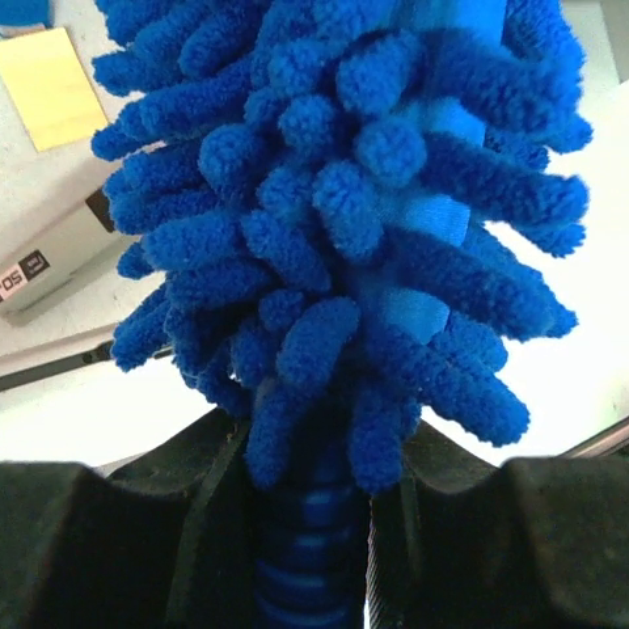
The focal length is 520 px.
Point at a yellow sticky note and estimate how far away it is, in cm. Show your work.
Pixel: (59, 108)
Endpoints: (25, 36), (73, 140)
Size in the image = √((73 − 25)² + (140 − 36)²) = 115 px
Actual size ≈ 7.6 cm
Distance = focal length × actual size ÷ size in the image = 520 × 7.6 ÷ 115 = 34.4 cm
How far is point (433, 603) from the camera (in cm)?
6.4
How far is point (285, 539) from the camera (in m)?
0.09
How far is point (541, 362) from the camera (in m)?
0.43
